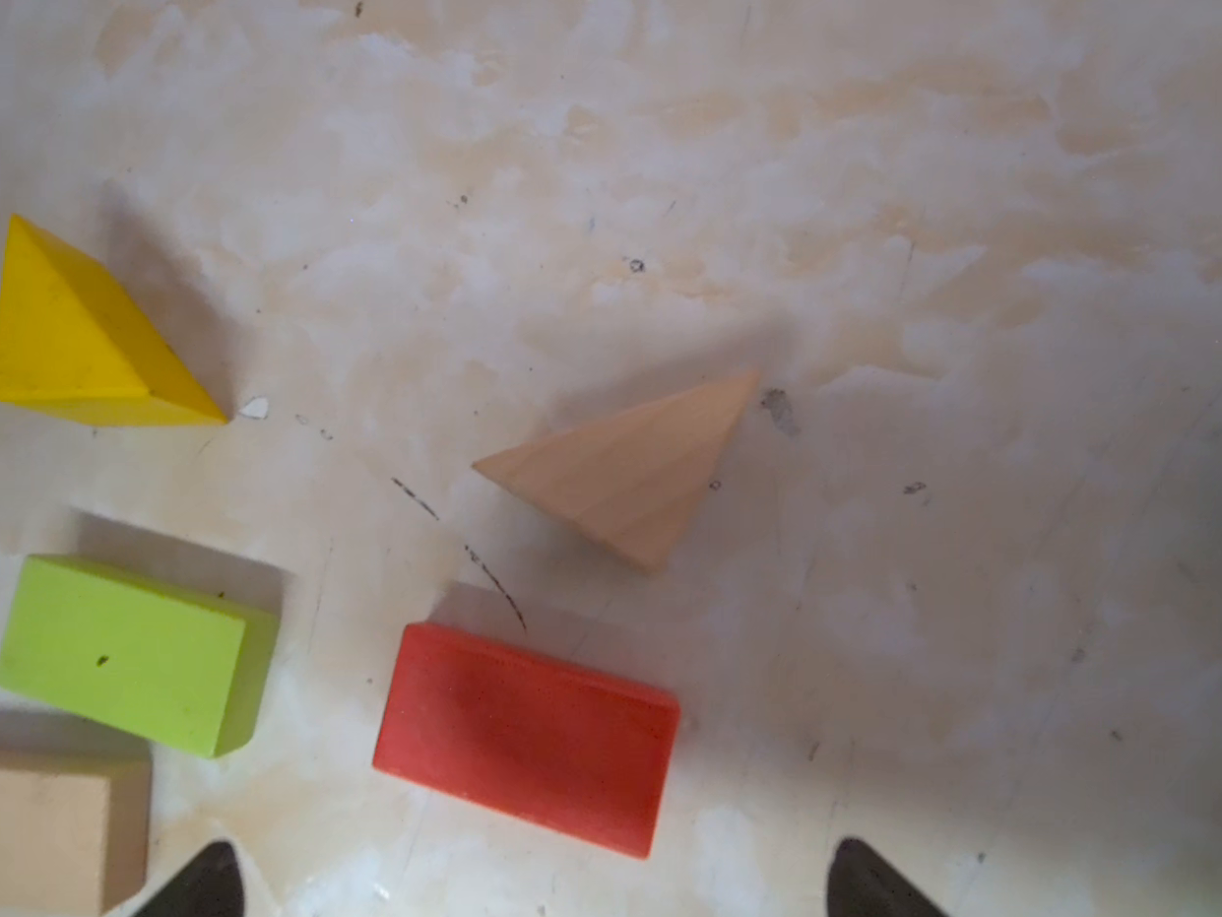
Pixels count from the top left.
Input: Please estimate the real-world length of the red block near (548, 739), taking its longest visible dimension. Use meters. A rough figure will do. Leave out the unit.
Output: 0.06
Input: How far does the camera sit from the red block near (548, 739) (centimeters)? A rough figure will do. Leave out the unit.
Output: 14
